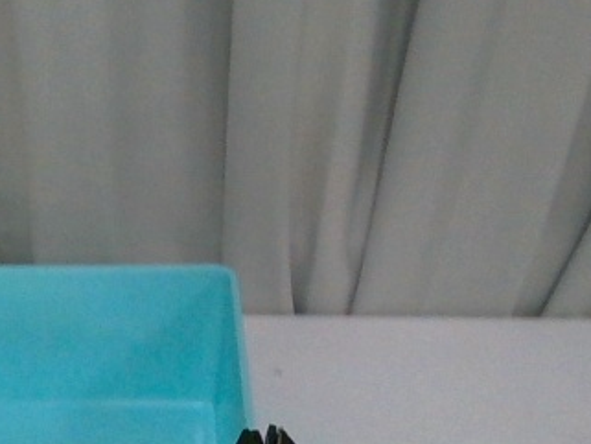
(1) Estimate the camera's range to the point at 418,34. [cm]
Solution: 48.2 centimetres
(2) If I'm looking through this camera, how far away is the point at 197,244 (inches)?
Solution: 21.6 inches
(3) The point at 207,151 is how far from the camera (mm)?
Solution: 512 millimetres
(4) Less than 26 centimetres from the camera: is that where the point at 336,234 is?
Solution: no
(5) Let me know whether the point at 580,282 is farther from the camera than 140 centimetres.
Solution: no
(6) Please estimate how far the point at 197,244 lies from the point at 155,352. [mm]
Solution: 113 millimetres
